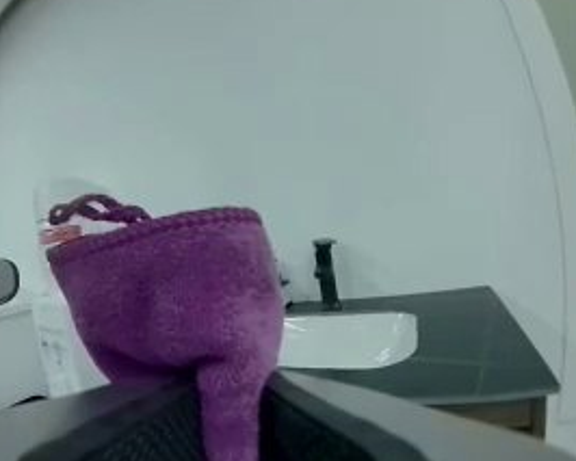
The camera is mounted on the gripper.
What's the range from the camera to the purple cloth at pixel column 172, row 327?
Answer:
0.09 m
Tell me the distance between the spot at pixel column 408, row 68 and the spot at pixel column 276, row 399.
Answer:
0.92 m
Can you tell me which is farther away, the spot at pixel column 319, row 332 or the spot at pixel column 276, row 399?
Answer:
The spot at pixel column 319, row 332
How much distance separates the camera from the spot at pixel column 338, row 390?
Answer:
0.09 m
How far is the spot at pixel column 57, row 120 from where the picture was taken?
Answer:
1.34 m
